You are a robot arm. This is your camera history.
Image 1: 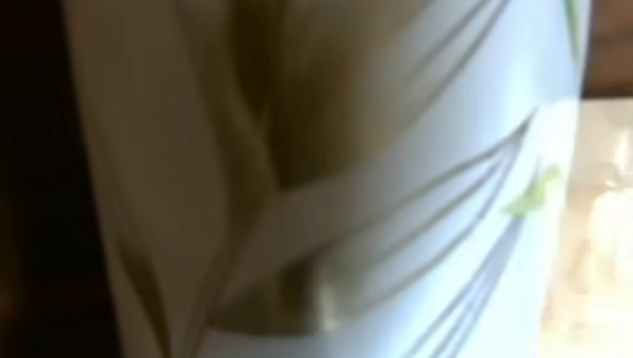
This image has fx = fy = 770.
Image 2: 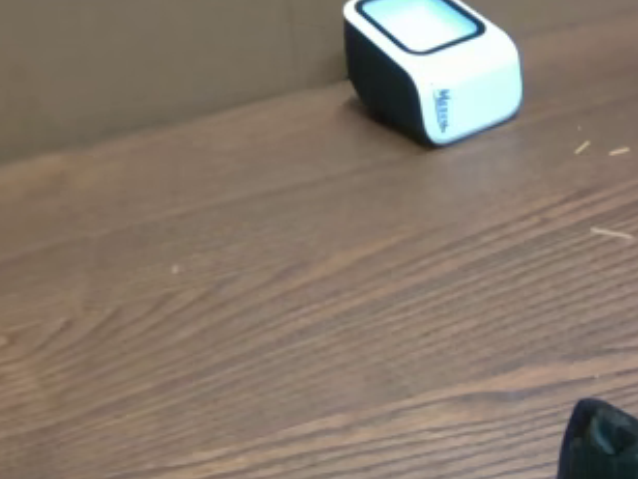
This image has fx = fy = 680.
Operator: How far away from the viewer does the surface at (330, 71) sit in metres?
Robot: approximately 0.640 m
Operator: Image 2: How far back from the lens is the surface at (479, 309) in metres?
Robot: approximately 0.367 m
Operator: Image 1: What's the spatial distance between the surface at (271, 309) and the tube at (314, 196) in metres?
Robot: approximately 0.010 m
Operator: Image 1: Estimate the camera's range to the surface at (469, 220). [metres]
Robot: approximately 0.061 m
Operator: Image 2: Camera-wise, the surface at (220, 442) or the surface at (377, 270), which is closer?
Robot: the surface at (220, 442)
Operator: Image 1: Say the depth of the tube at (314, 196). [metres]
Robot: approximately 0.058 m
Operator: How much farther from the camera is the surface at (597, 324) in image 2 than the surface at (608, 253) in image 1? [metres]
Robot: 0.234 m
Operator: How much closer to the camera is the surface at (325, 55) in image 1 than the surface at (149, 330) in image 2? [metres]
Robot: 0.320 m
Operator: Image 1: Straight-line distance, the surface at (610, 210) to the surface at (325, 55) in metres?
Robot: approximately 0.077 m
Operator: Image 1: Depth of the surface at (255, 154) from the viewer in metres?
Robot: approximately 0.057 m
